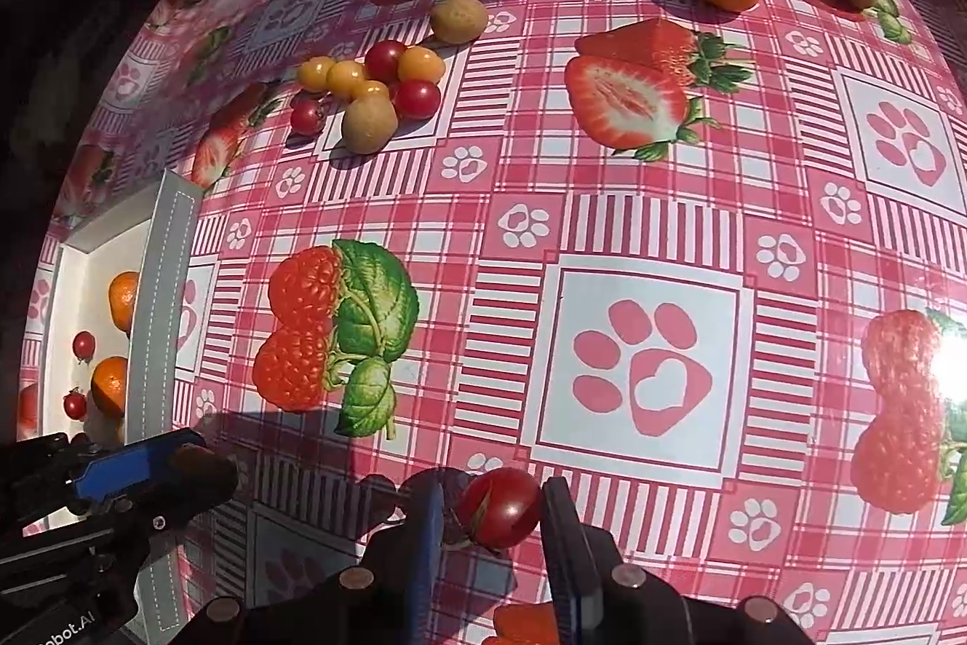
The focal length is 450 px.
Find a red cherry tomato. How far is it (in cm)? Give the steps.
Pixel: (498, 509)
Endpoints: (465, 532), (536, 482)
Apparent size = √((536 − 465)² + (532 − 482)²) = 87 px
Real size ≈ 2.3 cm
Depth = focal length × real size / apparent size = 450 × 2.3 / 87 = 11.9 cm
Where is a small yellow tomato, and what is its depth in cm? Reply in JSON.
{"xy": [420, 62], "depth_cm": 16.4}
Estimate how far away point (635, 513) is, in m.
0.14
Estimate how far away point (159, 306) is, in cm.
20.5
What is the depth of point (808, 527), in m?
0.12
